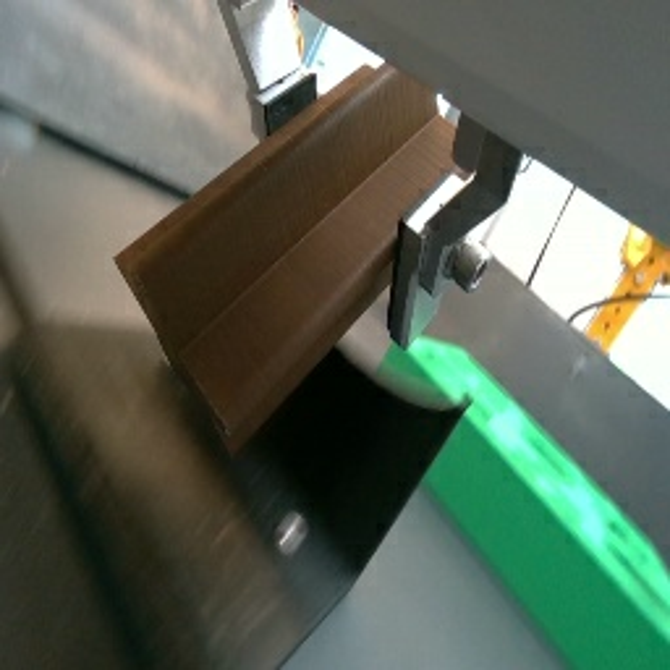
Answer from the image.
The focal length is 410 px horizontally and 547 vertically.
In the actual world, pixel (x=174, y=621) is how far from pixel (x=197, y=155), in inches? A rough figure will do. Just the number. 14
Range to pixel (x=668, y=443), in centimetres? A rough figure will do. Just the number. 46
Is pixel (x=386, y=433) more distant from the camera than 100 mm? yep
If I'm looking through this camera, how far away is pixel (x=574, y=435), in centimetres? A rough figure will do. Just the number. 49
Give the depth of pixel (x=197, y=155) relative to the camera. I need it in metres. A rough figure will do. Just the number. 0.39
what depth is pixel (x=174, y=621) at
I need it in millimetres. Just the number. 103
